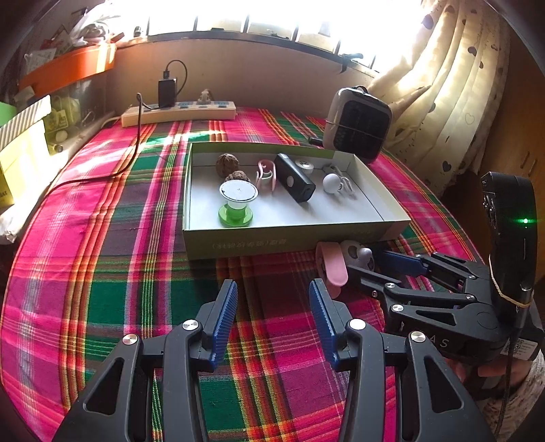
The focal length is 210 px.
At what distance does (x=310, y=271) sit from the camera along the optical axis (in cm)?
18.0

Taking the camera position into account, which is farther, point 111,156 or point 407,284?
point 111,156

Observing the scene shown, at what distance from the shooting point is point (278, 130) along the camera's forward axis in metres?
0.401

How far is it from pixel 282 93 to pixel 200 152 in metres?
0.426

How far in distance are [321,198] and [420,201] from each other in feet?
0.792

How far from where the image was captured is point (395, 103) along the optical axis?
1.516ft

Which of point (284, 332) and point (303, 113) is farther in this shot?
point (303, 113)

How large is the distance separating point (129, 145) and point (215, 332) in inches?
13.50

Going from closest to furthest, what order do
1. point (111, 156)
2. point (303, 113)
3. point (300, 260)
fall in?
point (300, 260)
point (111, 156)
point (303, 113)

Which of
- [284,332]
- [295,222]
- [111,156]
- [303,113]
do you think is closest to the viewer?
[284,332]

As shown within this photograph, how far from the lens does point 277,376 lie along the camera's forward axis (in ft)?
0.379

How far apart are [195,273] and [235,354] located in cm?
6.9

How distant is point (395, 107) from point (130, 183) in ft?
2.199

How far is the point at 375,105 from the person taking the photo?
28.2 centimetres

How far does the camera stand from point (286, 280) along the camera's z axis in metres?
0.170

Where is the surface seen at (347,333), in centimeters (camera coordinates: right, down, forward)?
(3.0, 4.0, 7.3)

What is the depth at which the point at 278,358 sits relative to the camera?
12.5 centimetres

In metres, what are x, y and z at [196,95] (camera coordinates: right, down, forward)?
(-0.210, -0.378, 0.465)

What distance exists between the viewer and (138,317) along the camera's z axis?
120 mm

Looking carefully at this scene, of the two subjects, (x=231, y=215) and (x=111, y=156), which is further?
(x=111, y=156)

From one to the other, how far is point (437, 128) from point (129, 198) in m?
0.918

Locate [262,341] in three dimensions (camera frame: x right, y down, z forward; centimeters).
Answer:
(-0.7, 7.6, 13.2)

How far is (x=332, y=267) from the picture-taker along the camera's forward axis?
0.531 feet
